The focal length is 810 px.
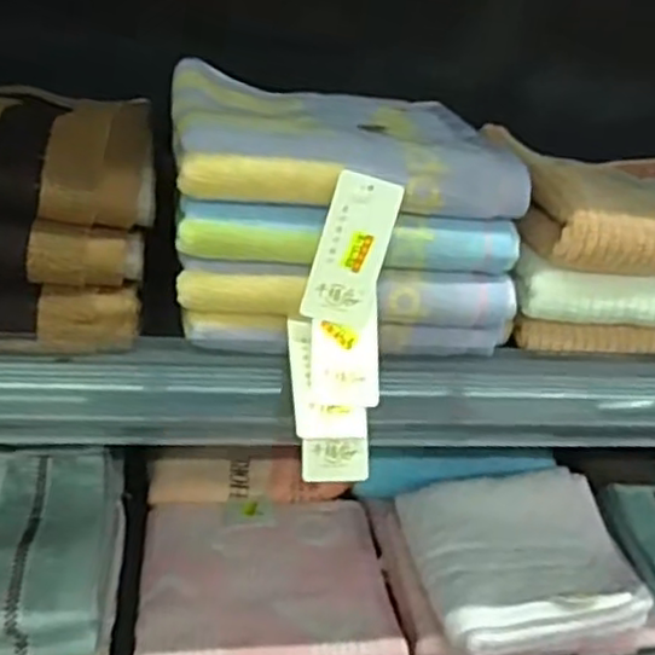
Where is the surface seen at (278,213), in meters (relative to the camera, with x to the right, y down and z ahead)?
(-0.025, -0.061, 0.428)

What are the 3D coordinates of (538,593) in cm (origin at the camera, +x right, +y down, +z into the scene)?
(15.0, 18.7, 58.0)

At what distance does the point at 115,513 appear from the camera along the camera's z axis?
66.9 cm

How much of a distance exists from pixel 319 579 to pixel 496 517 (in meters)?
0.148

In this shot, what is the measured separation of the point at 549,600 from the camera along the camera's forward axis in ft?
1.889

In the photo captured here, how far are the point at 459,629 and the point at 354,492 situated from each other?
198mm

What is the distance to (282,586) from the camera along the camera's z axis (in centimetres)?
61.8

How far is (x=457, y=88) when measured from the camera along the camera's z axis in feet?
3.342

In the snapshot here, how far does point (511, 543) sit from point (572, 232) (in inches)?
11.48

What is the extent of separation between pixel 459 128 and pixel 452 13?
1.728 feet

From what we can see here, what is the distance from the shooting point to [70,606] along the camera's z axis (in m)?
0.520

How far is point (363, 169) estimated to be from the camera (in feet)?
1.365

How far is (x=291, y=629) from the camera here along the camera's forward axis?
0.580 metres

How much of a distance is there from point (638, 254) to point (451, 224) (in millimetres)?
109

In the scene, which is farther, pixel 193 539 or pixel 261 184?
pixel 193 539

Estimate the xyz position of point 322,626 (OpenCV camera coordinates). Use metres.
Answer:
(-0.003, 0.209, 0.583)

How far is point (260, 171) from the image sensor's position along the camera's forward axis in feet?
1.333

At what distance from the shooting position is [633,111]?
97.8 cm

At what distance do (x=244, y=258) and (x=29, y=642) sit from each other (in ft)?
0.929
